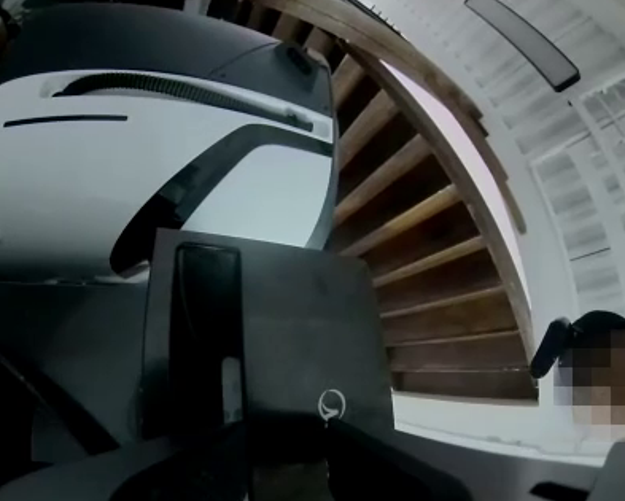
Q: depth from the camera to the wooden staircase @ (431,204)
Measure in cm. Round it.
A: 128cm
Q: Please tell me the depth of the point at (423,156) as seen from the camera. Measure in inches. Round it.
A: 50in
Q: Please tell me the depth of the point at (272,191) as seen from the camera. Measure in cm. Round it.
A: 50cm
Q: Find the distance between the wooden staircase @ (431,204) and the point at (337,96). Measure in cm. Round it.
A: 86cm
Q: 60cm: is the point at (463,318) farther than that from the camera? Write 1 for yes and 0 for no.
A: 1
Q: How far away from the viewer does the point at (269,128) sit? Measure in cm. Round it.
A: 49cm
